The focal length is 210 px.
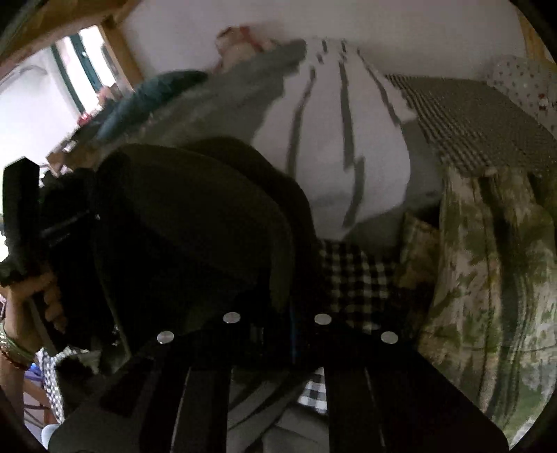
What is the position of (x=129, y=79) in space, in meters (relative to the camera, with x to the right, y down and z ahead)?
(-0.744, -0.734, 0.704)

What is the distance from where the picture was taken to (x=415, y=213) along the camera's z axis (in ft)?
0.563

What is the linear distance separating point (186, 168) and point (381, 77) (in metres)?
0.356

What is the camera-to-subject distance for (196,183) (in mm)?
119

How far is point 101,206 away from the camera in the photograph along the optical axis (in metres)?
0.146

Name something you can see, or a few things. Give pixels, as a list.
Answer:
- black-and-white checked bedsheet (352, 275)

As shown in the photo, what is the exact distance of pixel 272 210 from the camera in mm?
108

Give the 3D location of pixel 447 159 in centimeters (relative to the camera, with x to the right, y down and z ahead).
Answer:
(25.1, -10.2, 24.5)

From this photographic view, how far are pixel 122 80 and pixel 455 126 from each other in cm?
132.0

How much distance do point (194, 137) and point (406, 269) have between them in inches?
14.12

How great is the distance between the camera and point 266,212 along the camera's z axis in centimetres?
10.8

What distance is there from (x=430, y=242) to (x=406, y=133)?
10.6 centimetres

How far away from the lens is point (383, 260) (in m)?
0.186

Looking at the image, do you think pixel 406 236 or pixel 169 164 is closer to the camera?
pixel 169 164

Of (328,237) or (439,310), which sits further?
(328,237)

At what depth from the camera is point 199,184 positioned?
0.387 ft

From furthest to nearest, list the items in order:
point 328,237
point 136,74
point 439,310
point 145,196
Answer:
point 136,74, point 328,237, point 145,196, point 439,310

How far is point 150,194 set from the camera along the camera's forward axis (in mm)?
138
